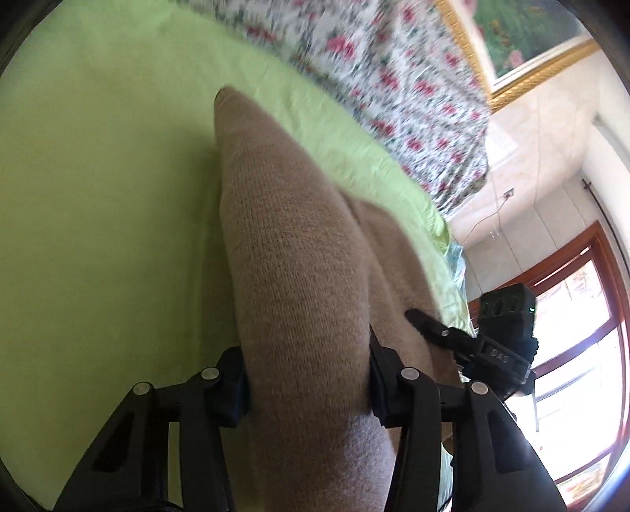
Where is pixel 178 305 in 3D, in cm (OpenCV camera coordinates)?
(-7.0, 2.1, 11.4)

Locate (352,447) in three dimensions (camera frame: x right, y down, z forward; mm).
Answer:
(15, 62, 65)

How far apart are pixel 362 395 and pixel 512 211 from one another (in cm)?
219.0

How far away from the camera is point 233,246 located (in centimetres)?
9.0

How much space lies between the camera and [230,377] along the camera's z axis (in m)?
0.07

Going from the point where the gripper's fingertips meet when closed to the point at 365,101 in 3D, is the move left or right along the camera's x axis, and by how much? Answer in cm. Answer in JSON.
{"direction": "right", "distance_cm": 12.6}

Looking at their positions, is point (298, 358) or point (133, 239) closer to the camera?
point (298, 358)

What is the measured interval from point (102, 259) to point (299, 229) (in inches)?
3.98

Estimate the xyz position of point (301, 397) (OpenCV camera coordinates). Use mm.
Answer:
(-3, 41, 68)

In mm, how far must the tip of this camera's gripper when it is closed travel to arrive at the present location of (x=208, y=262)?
71

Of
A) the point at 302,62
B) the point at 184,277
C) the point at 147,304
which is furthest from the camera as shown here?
the point at 302,62

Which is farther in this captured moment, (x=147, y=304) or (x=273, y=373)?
(x=147, y=304)

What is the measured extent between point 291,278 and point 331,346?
2.6 centimetres

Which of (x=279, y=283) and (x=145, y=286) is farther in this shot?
(x=145, y=286)

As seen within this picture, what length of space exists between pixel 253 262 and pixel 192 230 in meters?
0.08

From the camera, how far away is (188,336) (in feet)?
0.36

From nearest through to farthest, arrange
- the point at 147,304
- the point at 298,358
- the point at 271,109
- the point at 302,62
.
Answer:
the point at 298,358, the point at 147,304, the point at 271,109, the point at 302,62

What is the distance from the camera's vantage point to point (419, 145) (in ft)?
2.01

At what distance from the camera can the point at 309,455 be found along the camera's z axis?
0.06 meters

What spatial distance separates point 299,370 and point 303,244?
0.04m

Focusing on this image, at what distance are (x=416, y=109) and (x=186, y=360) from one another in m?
0.69

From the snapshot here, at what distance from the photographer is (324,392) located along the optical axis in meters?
0.07

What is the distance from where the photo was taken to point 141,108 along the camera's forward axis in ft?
0.45

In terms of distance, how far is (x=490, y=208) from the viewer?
1336mm

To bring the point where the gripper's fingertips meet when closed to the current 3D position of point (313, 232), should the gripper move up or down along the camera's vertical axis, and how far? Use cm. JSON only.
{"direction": "up", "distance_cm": 4.7}

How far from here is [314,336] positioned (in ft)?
0.24

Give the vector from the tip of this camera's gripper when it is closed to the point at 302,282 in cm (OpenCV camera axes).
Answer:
(-0.2, -2.9, -5.1)
